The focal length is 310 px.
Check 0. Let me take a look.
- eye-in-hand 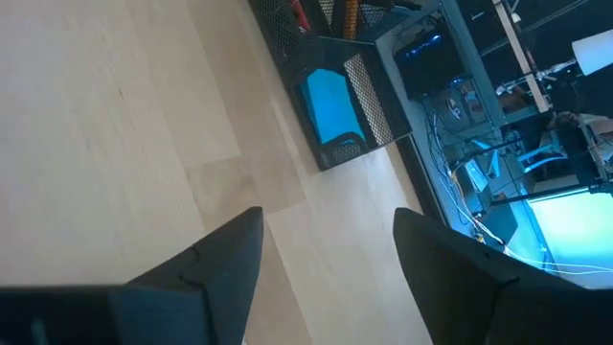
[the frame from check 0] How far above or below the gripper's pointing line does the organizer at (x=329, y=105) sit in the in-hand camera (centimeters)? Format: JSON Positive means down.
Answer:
{"down_cm": -0.8}
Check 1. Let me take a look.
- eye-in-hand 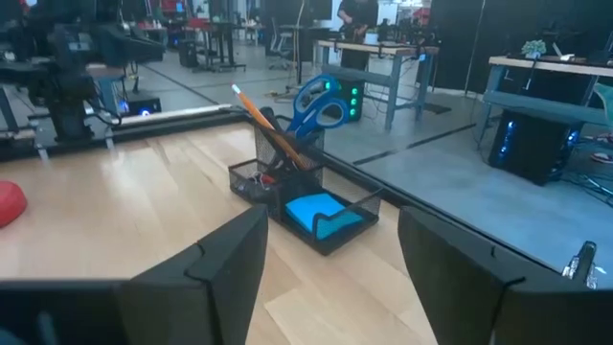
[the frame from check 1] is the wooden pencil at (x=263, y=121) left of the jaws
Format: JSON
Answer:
{"answer": true}
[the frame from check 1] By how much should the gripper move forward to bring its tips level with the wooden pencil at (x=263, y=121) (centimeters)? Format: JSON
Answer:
{"answer_cm": 35.8}
